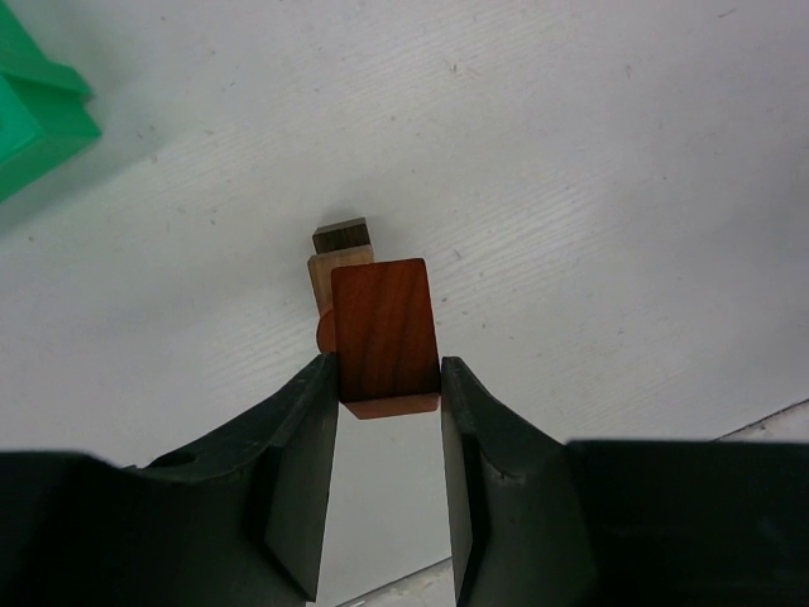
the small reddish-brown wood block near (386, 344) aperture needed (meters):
0.030
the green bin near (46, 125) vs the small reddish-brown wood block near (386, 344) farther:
green bin
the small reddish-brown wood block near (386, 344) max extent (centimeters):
4.8
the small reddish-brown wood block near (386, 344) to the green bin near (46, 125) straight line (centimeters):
18.3
